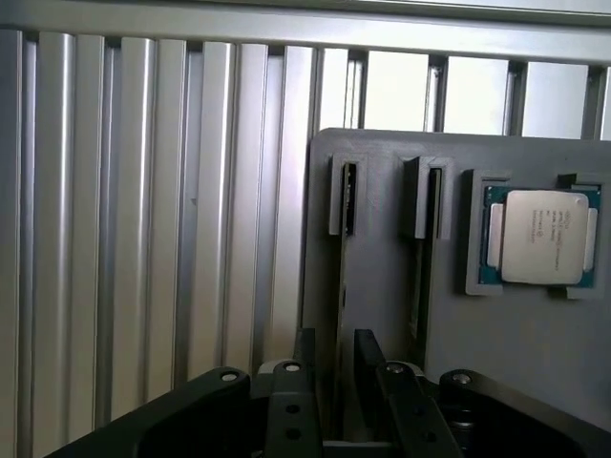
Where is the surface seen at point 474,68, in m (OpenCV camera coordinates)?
(0.084, -0.082, 0.184)

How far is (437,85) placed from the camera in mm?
188

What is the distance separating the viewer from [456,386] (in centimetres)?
9.8

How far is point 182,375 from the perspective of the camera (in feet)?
0.64

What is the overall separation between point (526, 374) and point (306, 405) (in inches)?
5.87

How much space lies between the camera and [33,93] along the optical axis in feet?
0.61

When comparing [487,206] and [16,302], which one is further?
[16,302]

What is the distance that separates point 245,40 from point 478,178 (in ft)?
0.43

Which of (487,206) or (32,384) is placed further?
(32,384)

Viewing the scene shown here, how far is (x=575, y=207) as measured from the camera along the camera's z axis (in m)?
0.17

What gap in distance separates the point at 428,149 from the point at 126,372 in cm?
18.8

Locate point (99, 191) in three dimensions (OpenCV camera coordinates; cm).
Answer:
(-10.3, -2.1, 18.8)

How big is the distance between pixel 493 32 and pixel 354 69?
70mm

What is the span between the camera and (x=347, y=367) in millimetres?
182

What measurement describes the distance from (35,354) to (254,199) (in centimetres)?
13.9

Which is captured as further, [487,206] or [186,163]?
[186,163]

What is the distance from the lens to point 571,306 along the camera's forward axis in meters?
0.18

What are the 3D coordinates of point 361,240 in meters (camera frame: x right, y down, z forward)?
(0.027, 0.004, 0.181)

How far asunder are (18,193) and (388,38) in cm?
20.0

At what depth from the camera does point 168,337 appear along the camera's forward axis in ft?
0.63

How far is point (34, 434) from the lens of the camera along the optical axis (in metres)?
0.19
